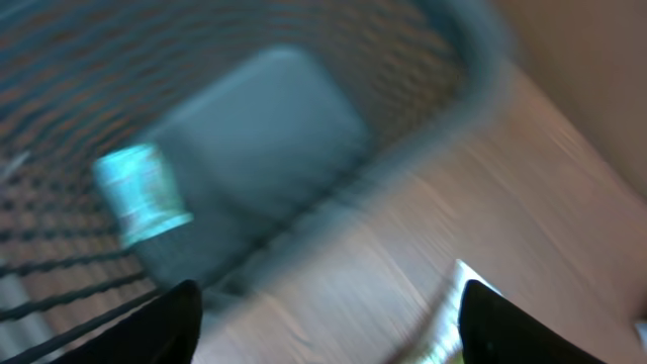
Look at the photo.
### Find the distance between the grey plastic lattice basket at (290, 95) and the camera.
48.2 centimetres

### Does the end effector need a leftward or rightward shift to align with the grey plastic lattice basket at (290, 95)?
Left

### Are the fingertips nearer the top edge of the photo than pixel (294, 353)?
Yes

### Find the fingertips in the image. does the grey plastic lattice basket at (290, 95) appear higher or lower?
Higher

